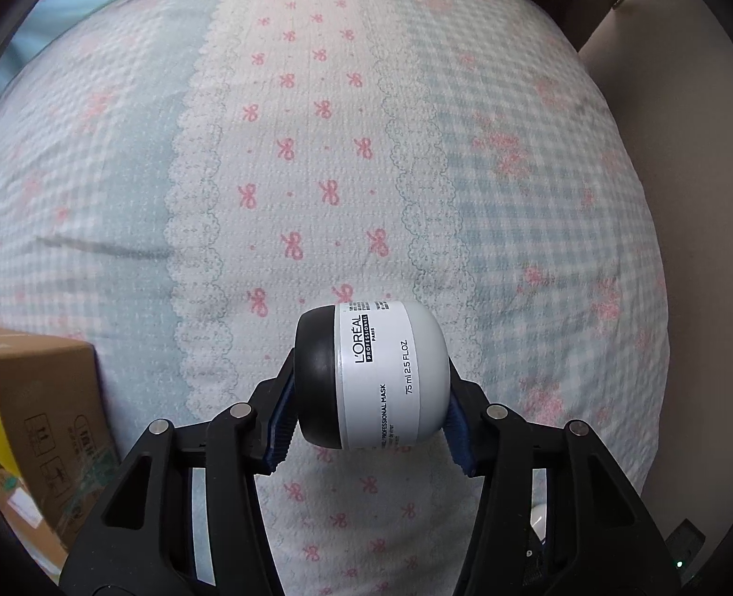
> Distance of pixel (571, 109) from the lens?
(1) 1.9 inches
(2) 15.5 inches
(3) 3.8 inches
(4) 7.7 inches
(4) 7.7 inches
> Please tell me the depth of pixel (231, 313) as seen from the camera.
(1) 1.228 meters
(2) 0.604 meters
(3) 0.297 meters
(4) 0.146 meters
(4) 0.146 meters
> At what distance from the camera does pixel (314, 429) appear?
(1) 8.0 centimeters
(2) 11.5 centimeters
(1) 8.0 centimeters
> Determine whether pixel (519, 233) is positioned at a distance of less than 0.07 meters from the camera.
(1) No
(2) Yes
(1) No
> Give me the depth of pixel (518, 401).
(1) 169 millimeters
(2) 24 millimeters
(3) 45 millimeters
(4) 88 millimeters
(1) 169 millimeters
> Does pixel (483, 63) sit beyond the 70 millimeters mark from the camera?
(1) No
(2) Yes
(2) Yes
